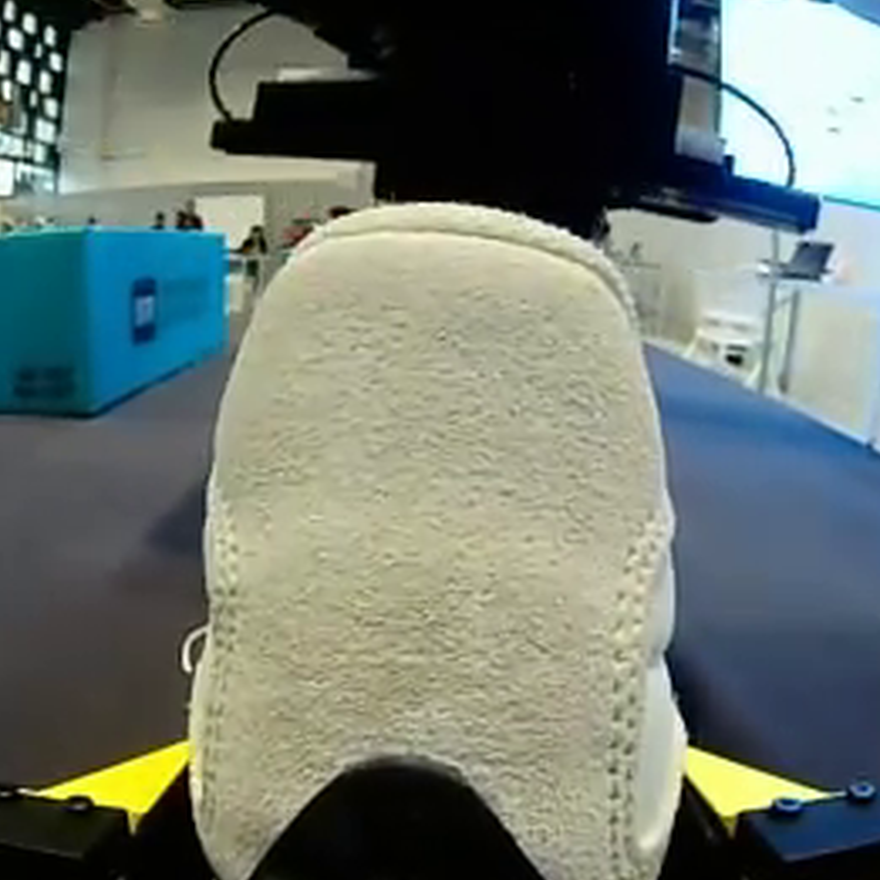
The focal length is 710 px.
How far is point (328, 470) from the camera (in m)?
0.09
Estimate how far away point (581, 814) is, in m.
0.08
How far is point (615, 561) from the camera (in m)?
0.09
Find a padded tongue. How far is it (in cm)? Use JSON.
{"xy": [440, 504], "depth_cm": 8.5}
